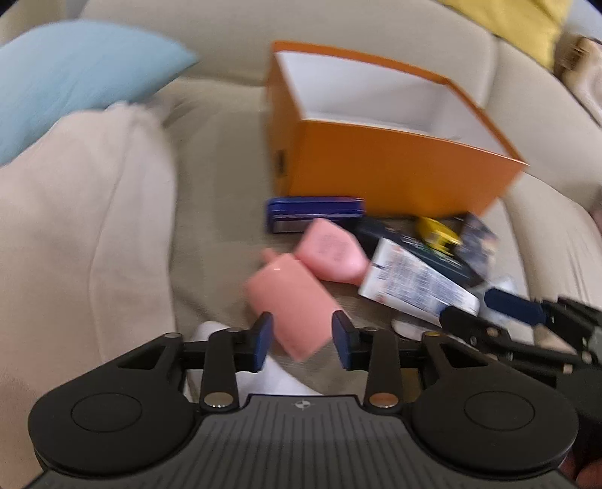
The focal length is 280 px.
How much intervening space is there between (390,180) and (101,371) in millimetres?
242

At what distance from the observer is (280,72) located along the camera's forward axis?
8.74 inches

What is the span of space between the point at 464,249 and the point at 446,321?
12.9 centimetres

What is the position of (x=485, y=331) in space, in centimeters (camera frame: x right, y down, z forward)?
(10.6, 4.4, 13.1)

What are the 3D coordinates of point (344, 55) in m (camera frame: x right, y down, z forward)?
(0.056, -0.256, 0.293)

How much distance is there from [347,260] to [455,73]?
0.493 m

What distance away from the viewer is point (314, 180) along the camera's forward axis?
0.221m

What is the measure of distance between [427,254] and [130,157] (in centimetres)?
26.4

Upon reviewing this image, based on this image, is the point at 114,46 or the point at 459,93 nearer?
the point at 114,46

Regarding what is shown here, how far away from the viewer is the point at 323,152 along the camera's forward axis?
0.195 metres

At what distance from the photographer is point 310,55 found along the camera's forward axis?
28.9 centimetres

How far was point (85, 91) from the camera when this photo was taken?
17.4cm

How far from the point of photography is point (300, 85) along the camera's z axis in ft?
1.063

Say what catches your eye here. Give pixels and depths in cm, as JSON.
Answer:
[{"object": "salmon-pink bottle", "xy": [291, 304], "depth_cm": 17.8}]

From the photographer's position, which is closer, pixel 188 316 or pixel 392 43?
pixel 188 316

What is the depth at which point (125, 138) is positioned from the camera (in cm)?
17.5

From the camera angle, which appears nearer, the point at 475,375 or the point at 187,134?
the point at 475,375

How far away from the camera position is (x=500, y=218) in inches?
14.41
